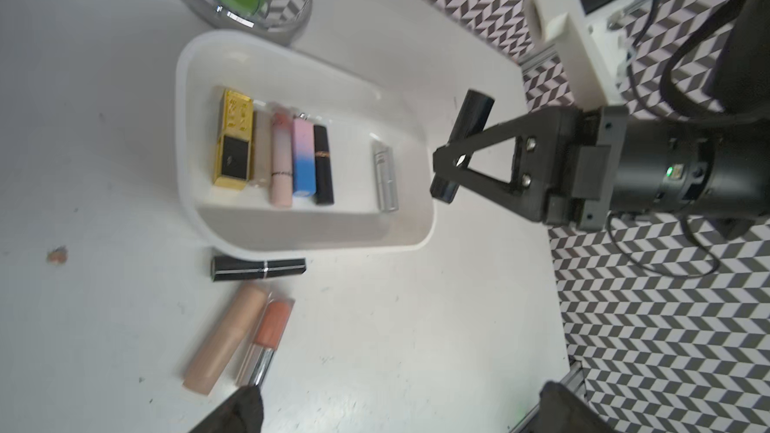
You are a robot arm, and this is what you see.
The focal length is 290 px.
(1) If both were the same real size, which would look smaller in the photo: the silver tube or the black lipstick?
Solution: the silver tube
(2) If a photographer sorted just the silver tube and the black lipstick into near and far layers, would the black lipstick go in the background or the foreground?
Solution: the foreground
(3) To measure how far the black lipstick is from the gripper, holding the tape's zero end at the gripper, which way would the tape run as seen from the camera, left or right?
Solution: right
